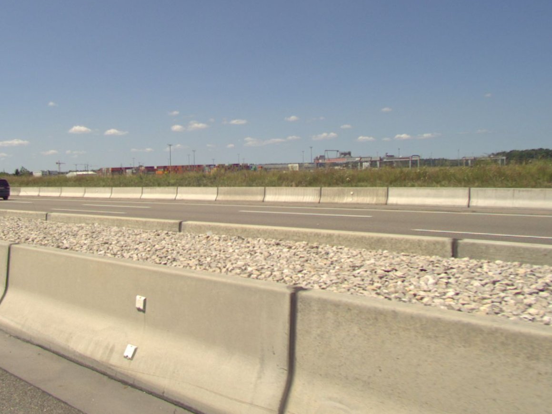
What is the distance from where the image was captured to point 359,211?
21056mm

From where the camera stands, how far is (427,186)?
85.0ft

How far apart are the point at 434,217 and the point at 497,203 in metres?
5.69

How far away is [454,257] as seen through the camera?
173 inches

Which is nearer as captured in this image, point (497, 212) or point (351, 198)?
point (497, 212)

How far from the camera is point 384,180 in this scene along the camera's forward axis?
27.4 m

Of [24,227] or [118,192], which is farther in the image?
[118,192]

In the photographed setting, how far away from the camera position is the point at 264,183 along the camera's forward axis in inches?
1237

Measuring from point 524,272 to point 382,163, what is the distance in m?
24.9

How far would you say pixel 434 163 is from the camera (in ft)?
88.7

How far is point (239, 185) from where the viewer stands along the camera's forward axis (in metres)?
32.4

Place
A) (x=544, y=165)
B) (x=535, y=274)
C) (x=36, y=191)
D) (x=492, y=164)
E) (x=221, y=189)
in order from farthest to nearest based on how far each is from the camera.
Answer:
(x=36, y=191) > (x=221, y=189) > (x=492, y=164) > (x=544, y=165) > (x=535, y=274)

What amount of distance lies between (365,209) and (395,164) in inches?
223

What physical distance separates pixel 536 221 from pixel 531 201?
5376 millimetres

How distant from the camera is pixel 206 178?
34.9 meters

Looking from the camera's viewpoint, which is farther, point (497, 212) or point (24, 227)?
point (497, 212)

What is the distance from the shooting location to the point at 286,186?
30485 millimetres

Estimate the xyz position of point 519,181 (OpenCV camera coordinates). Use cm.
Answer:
(1095, -119, 2379)

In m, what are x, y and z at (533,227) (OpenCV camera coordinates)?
(6.83, 0.49, 14.19)

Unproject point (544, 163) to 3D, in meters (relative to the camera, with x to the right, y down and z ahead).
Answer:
(12.18, -2.02, 24.16)

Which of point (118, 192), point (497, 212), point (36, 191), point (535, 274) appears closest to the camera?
point (535, 274)

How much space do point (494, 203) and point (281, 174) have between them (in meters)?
13.1

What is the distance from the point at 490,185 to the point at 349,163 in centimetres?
792
